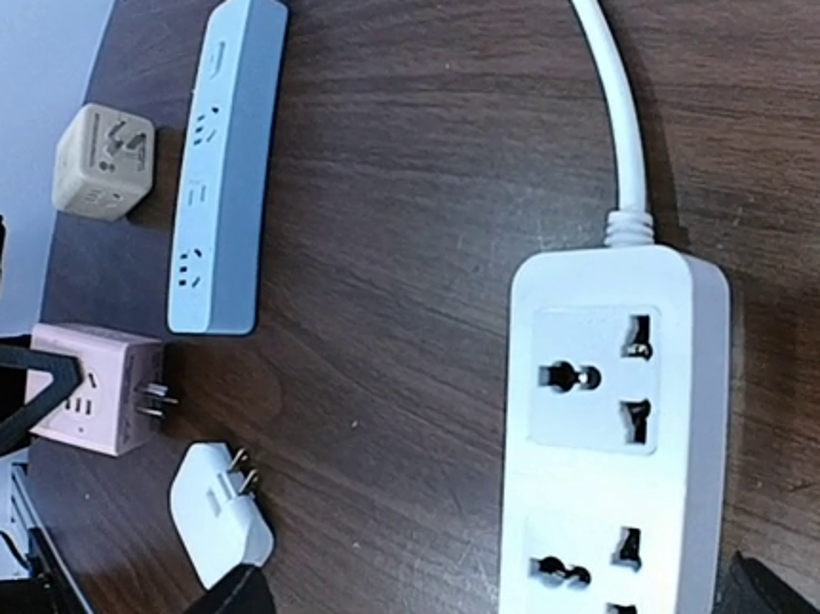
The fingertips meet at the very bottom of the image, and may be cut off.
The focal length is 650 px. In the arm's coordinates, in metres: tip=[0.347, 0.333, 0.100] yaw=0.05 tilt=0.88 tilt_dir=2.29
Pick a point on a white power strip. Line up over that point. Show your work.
White power strip: at (609, 493)
Where the gripper would land: (637, 544)
Error right in the image ~ -0.007 m
Error up in the image ~ 0.012 m
Image right, in the arm's axes = (cos(yaw), sin(yaw)) = (cos(0.05), sin(0.05)) = (0.999, 0.050)
Image up, in the arm's axes = (-sin(yaw), cos(yaw)) = (-0.050, 0.999)
Move = error right * image right + error up * image up = -0.007 * (0.999, 0.050) + 0.012 * (-0.050, 0.999) = (-0.008, 0.012) m
New position = tip + move = (0.347, 0.333) + (-0.008, 0.012) = (0.339, 0.345) m
Length of the move = sqrt((-0.008)**2 + 0.012**2) = 0.014 m
Lined up before moving (within 0.02 m)? 0.014 < 0.02, so yes
